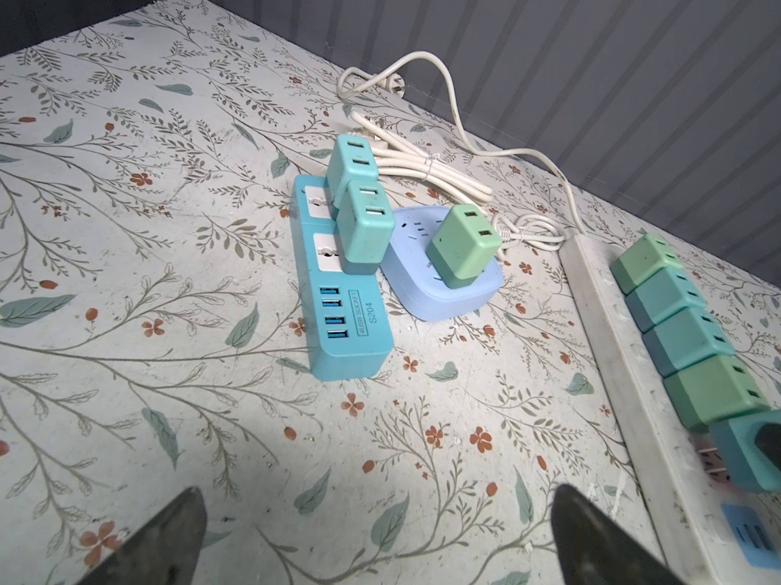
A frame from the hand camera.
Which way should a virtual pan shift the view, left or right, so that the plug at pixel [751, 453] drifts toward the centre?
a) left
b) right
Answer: b)
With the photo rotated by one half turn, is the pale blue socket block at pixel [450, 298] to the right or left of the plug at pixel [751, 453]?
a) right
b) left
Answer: a)
